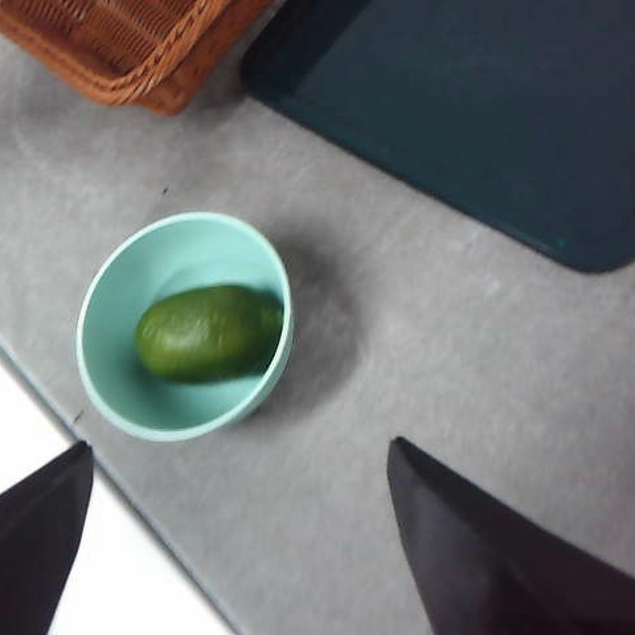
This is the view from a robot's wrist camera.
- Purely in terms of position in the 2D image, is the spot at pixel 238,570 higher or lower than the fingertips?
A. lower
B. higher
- A
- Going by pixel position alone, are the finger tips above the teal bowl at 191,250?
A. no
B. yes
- A
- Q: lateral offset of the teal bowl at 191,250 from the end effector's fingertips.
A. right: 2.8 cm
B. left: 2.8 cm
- B
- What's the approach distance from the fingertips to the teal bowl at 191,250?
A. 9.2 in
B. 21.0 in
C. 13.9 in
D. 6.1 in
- A
